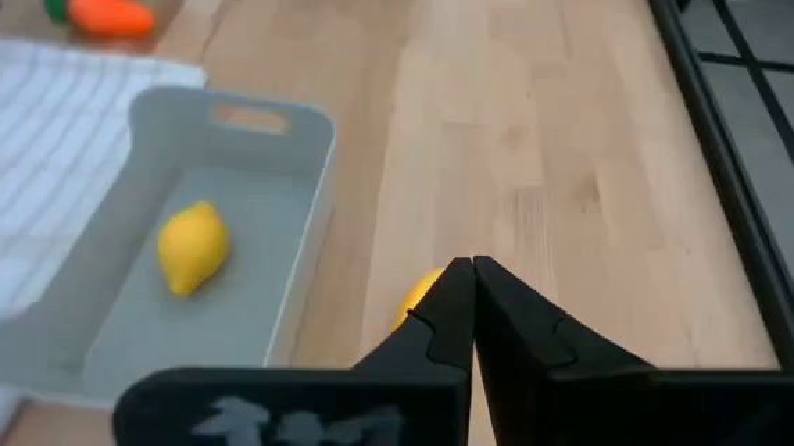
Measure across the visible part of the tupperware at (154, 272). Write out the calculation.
True span ≈ 20.1 cm
Opposite edges: (122, 389), (205, 90)
Span in the image = √((205 - 122)² + (389 - 90)²) = 310 px
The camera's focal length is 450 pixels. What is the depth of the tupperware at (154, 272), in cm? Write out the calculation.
Depth = focal length · true span / span in the image = 450 · 20.1 / 310 = 29.2 cm
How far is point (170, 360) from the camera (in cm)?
28.5
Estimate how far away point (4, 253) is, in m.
0.294
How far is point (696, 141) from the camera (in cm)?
46.1
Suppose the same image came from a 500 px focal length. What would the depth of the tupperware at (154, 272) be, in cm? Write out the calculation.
Depth = focal length · true span / span in the image = 500 · 20.1 / 310 = 32.4 cm
